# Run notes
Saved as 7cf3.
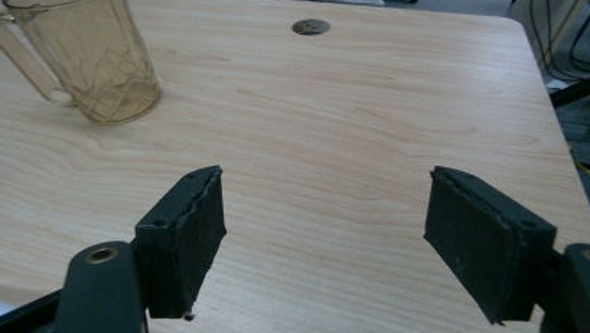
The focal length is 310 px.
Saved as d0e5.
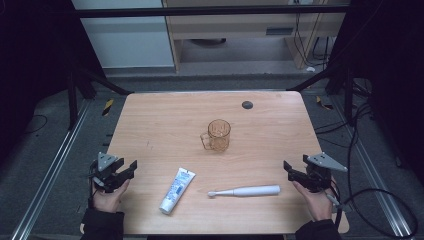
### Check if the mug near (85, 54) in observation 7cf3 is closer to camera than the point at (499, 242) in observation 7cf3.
No

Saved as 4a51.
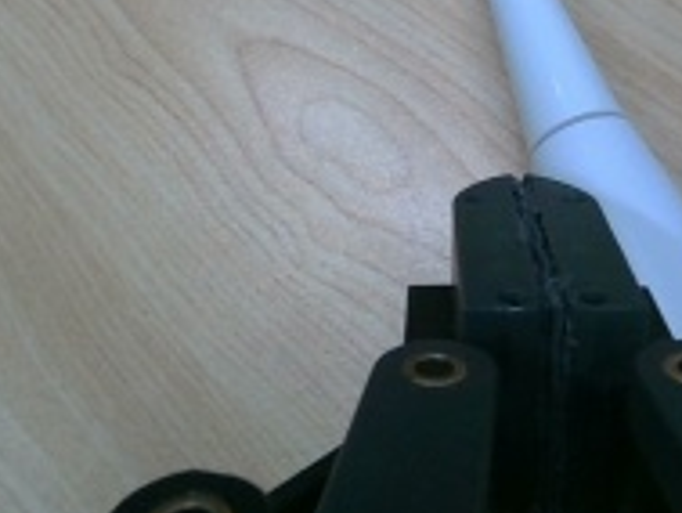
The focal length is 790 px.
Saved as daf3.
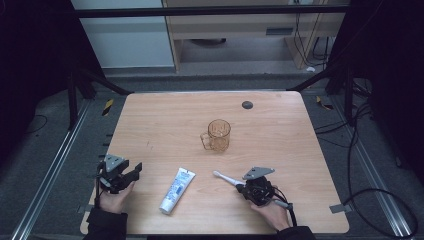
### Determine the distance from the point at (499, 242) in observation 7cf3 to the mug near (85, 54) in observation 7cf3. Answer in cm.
Approximately 27.7 cm

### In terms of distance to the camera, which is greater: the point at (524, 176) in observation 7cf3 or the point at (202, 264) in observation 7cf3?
The point at (524, 176) in observation 7cf3

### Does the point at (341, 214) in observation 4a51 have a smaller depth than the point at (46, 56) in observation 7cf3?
Yes

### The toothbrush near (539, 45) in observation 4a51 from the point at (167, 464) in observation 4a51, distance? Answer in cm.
Approximately 8.9 cm

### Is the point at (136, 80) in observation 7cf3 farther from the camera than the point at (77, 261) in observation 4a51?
Yes

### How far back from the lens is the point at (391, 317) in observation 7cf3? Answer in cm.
Approximately 15.8 cm

